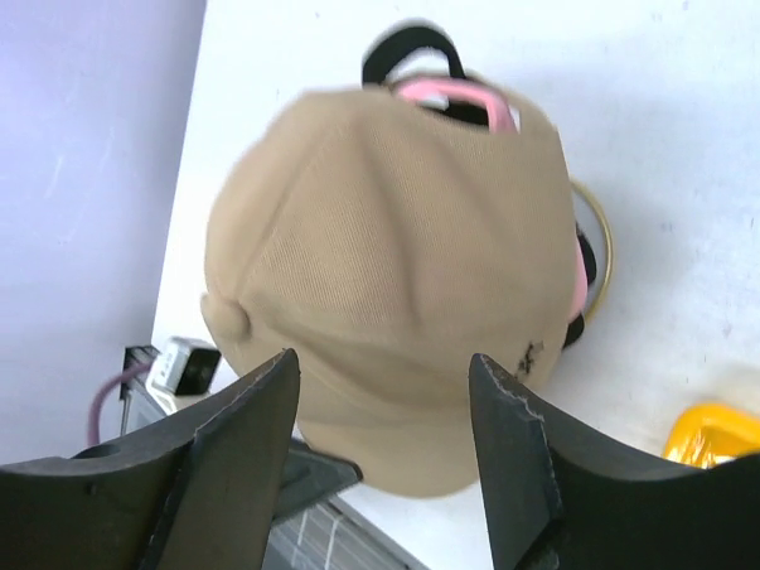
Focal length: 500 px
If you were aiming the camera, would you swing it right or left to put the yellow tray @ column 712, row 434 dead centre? right
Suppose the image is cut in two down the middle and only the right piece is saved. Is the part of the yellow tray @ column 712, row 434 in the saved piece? yes
